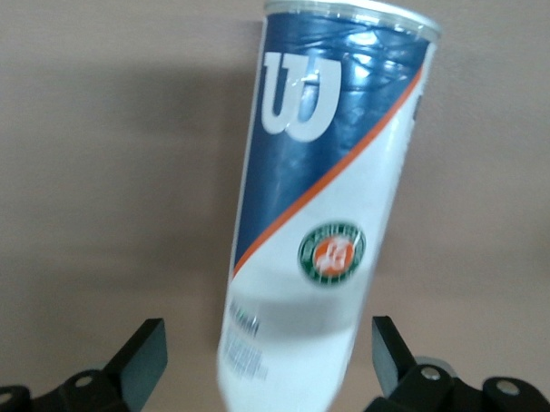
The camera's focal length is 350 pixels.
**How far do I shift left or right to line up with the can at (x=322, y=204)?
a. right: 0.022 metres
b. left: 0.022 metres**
a. right: 0.022 metres

